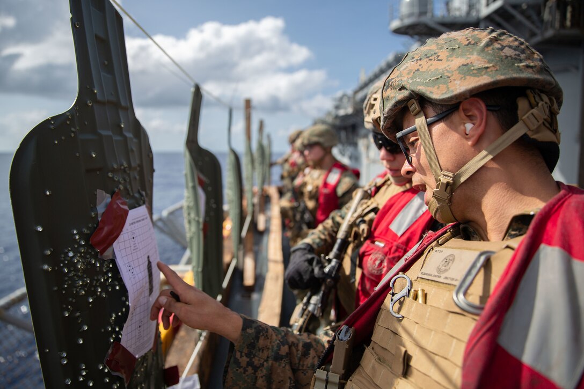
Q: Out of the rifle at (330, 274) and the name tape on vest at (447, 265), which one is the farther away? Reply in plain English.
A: Of the rifle at (330, 274) and the name tape on vest at (447, 265), the one with the larger depth is the rifle.
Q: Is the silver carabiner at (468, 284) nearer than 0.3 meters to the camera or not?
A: No.
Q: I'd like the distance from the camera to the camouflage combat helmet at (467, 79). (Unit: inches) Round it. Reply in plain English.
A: From the lens, the camouflage combat helmet at (467, 79) is about 24 inches away.
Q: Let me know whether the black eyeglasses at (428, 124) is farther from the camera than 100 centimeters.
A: No.
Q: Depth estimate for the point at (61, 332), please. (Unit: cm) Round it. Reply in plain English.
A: The range from the camera to the point at (61, 332) is 62 centimeters.
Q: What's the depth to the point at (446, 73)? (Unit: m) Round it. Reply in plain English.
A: The z-distance from the camera to the point at (446, 73) is 0.64 meters.
